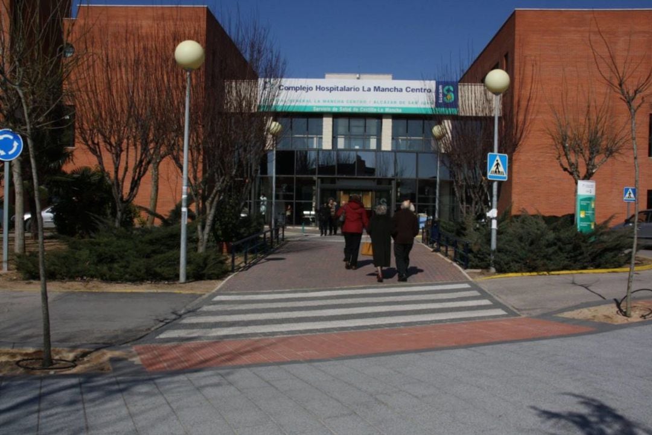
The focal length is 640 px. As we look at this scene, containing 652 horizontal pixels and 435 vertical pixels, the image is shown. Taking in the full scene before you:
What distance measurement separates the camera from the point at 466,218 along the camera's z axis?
19.1 m

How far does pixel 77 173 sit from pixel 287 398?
2097 cm

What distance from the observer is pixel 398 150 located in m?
37.2

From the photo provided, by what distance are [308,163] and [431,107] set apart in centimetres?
1445

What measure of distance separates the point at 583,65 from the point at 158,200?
23032 millimetres

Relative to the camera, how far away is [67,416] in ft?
17.0

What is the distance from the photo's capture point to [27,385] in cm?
612

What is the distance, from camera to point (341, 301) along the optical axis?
38.0ft

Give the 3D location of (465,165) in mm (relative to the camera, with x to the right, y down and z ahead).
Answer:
(4765, -1778, 21844)

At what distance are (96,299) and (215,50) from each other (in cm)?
842

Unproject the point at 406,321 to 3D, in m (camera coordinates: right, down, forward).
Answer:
(1.24, 1.60, 9.85)

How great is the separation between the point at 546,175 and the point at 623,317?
2618cm

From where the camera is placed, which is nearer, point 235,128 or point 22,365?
point 22,365

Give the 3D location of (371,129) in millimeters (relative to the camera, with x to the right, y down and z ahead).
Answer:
(2668, -5160, 37344)

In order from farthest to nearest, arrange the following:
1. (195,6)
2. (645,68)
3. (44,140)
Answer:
1. (645,68)
2. (195,6)
3. (44,140)

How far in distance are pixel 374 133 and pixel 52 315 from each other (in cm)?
2914

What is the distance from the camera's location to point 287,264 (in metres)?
16.4

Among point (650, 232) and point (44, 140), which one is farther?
point (650, 232)

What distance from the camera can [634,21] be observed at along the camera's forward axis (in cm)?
3344

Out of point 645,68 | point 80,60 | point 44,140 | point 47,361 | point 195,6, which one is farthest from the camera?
point 645,68

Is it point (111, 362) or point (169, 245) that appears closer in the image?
point (111, 362)

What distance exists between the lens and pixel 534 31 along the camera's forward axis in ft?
110

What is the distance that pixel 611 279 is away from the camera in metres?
13.5
